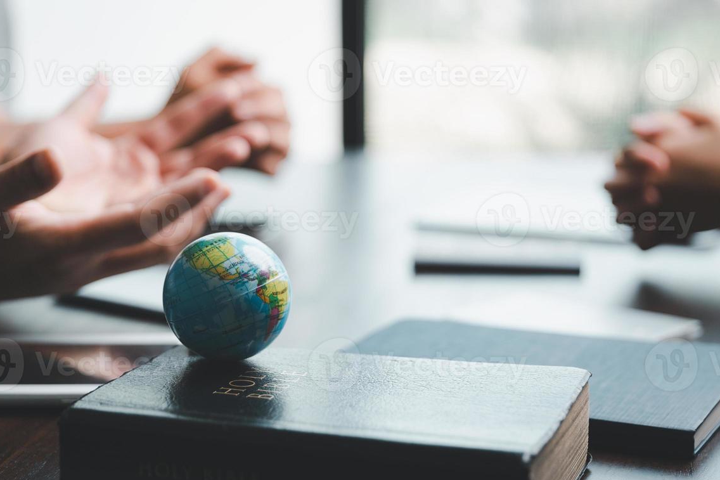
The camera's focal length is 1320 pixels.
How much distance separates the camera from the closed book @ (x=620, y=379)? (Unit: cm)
68.7 cm.

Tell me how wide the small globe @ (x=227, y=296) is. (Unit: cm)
6.1 cm.

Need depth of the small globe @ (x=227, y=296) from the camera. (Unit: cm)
61.8 cm.

